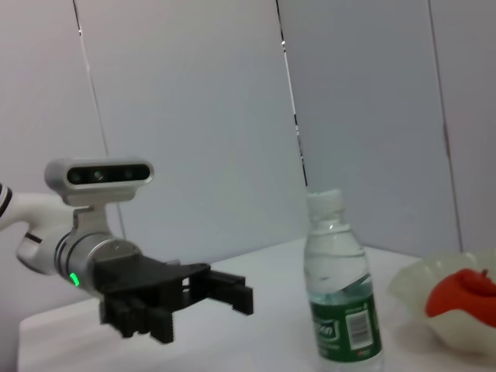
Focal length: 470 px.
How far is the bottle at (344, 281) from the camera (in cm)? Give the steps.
Real size ≈ 5.8 cm
Edges: (306, 288), (370, 278)
Apparent size = √((370 − 306)² + (288 − 278)²) = 65 px
Distance = focal length × real size / apparent size = 470 × 5.8 / 65 = 41.9 cm
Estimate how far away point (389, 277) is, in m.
0.70
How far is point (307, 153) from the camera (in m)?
1.01
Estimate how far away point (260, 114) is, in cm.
99.2
